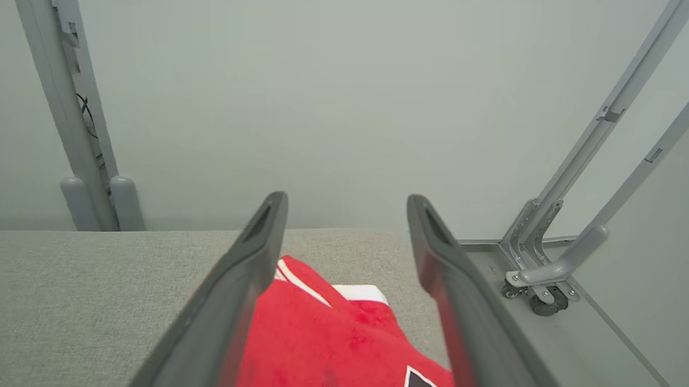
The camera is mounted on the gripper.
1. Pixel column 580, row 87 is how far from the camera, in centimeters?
63.6 cm
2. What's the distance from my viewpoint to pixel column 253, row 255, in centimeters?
8.0 cm
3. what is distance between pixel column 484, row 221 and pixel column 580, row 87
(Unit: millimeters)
389 mm
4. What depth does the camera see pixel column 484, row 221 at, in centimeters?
83.3 cm
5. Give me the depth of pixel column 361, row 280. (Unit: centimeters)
33.2 cm
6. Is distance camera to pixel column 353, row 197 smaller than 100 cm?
yes
